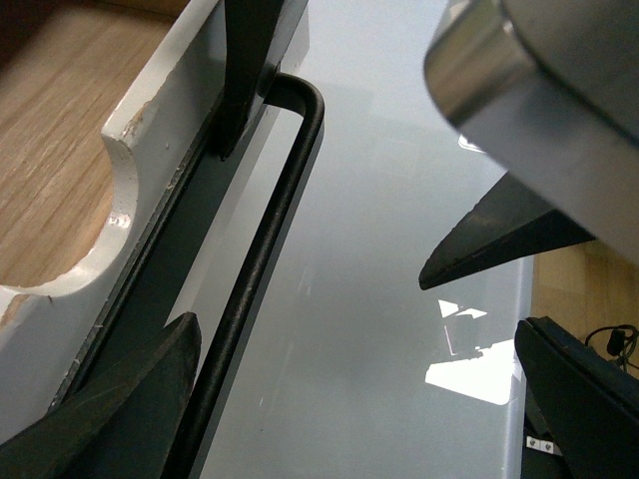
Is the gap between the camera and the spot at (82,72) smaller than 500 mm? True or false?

true

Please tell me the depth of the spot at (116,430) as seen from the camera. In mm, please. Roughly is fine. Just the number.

66

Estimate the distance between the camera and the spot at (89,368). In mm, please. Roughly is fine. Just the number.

95

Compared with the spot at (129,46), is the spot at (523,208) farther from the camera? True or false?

false

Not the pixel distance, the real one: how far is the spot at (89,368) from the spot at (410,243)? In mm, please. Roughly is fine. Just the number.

246

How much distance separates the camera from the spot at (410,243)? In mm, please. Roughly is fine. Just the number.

305

